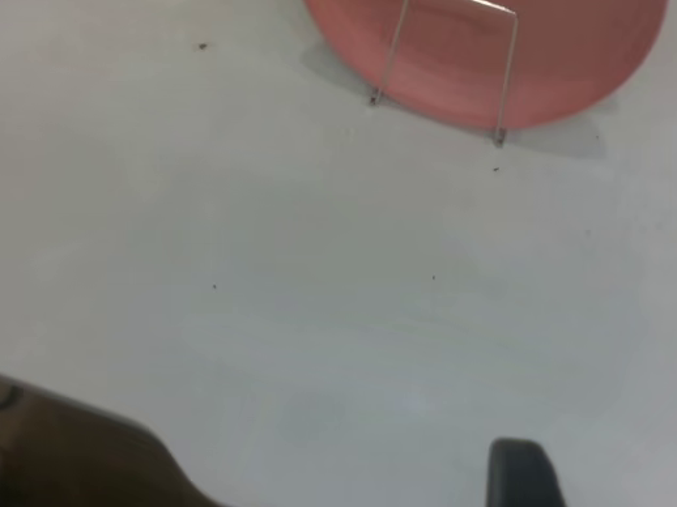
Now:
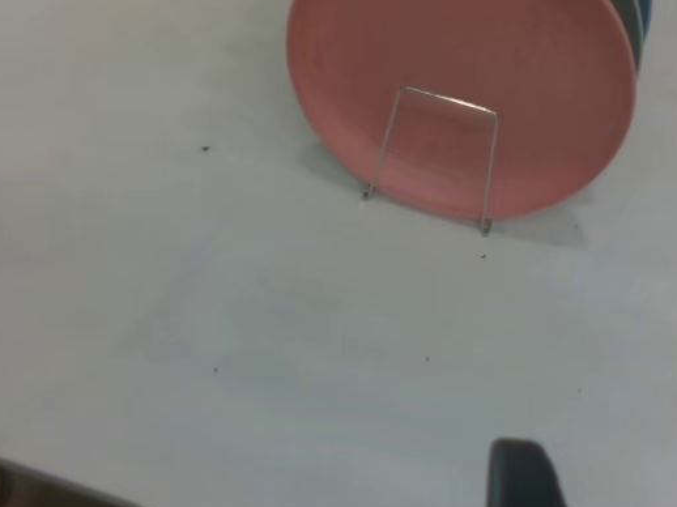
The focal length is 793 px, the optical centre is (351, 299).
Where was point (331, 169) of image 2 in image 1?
[336, 71]
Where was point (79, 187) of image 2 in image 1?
[68, 88]
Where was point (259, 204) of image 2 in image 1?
[259, 109]
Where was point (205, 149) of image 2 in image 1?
[202, 47]
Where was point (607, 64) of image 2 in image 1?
out of view
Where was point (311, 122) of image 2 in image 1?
[315, 19]
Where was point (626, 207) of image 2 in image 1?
[652, 117]
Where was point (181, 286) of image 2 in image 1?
[176, 198]
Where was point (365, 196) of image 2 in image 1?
[372, 102]
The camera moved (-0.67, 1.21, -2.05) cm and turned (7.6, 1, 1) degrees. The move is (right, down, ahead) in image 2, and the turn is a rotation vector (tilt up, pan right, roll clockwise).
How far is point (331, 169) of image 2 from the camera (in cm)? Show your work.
Match in image 1: (336, 71)
Lens distortion: small
With the camera's turn undone = (336, 71) rotated by (-7.6, -1, -1) degrees = (320, 182)
Shift in y = 182 - 169 = 13 px
Pixels from centre = 182 - 299 = -117 px
Depth = (focal length · move down - pixels from centre · move ahead) / shift = (793 · 1.21 - (-117) · (-2.05)) / 13 = (959.53 - 239.85) / 13 = 719.68 / 13 = 55.4 cm
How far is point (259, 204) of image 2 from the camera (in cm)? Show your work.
Match in image 1: (259, 109)
Lens distortion: small
With the camera's turn undone = (259, 109) rotated by (-7.6, -1, -1) degrees = (245, 219)
Shift in y = 219 - 204 = 15 px
Pixels from centre = 219 - 299 = -80 px
Depth = (focal length · move down - pixels from centre · move ahead) / shift = (793 · 1.21 - (-80) · (-2.05)) / 15 = (959.53 - 164) / 15 = 795.53 / 15 = 53.0 cm
